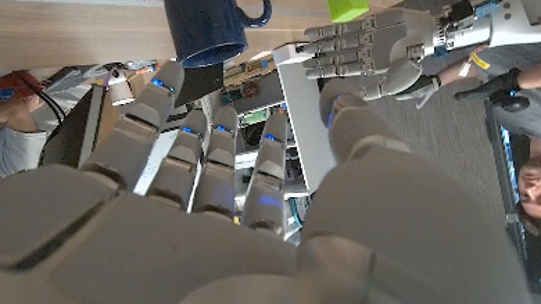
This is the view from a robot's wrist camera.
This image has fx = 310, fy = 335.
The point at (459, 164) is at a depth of 192 cm.
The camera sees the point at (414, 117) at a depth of 205 cm.
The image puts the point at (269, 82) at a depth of 269 cm.
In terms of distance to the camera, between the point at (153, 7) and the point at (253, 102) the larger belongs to the point at (253, 102).
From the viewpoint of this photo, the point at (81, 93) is 117 cm away.
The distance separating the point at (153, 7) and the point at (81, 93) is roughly 92 cm.
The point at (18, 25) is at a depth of 38 cm.
